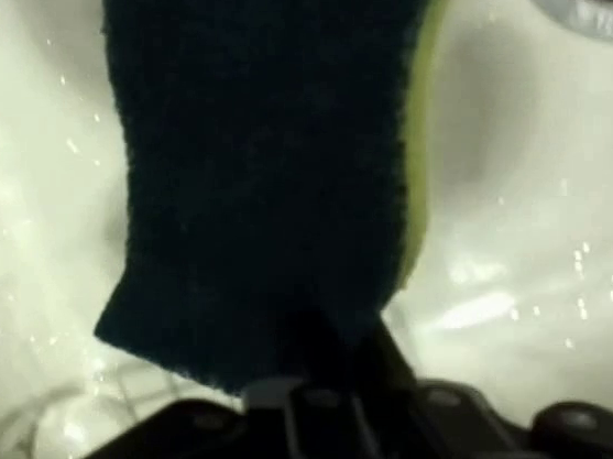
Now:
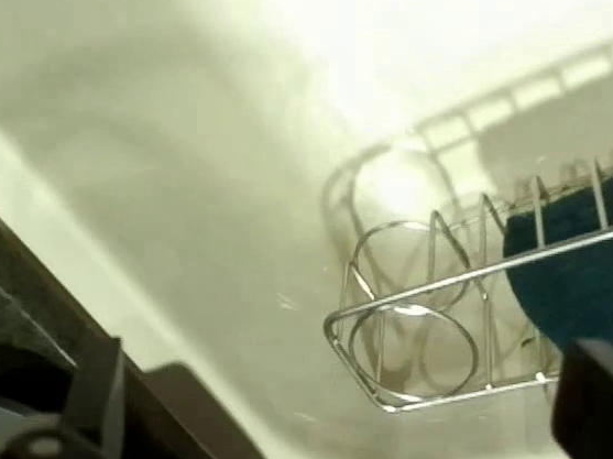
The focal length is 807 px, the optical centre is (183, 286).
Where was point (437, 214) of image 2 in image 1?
out of view
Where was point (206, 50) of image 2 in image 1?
out of view
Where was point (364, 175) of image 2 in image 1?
[50, 418]
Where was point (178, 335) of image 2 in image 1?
out of view
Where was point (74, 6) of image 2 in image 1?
out of view
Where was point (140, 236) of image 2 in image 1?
out of view
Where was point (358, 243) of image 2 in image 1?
out of view
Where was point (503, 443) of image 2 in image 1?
out of view
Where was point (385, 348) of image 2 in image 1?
out of view
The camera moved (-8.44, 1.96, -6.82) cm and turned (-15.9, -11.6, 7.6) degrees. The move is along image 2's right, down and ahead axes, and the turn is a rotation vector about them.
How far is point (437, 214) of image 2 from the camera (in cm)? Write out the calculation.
In image 1: out of view, so can't triangulate
Estimated depth ~ 47.6 cm
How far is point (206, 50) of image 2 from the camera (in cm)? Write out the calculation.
In image 1: out of view, so can't triangulate
Estimated depth ~ 42.5 cm
